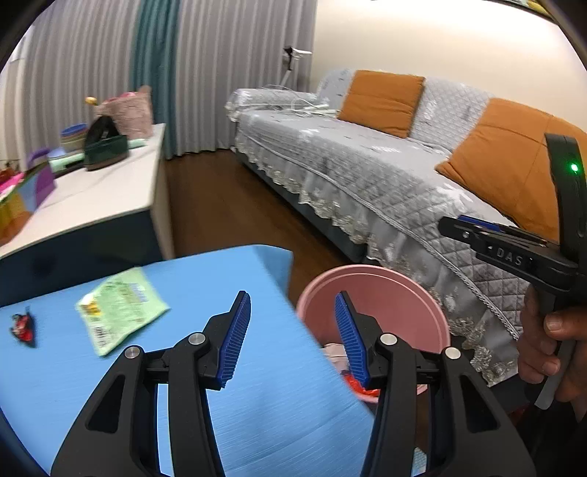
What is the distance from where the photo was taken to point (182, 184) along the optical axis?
131.4 centimetres

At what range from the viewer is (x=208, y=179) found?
1384 mm

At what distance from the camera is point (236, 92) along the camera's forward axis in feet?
4.542

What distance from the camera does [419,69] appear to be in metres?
0.906

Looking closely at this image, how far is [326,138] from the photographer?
0.713m

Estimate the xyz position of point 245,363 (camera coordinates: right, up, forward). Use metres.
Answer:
(-0.050, -0.129, 0.205)

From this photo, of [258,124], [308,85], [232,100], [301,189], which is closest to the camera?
[301,189]

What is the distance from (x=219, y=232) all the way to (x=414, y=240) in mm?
746

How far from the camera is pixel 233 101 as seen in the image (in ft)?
4.628

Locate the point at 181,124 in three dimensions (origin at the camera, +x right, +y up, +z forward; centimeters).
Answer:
(-102.0, 103.8, 166.7)

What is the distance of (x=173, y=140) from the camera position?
5.517 ft

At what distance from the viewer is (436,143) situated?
90.5cm

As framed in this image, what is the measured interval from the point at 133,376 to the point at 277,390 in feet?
0.574

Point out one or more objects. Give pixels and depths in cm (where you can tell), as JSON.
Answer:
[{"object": "small red-and-black wrapper", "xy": [22, 327]}, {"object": "green wrapper", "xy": [119, 308], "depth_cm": 21.2}, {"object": "pink bin", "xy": [385, 294], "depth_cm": 40.5}, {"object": "blue table", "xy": [269, 391], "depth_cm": 18.3}]

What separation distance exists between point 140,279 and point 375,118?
128.0cm

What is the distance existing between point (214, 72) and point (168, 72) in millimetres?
418

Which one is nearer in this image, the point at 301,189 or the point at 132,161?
the point at 132,161

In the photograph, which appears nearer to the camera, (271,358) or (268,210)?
(271,358)
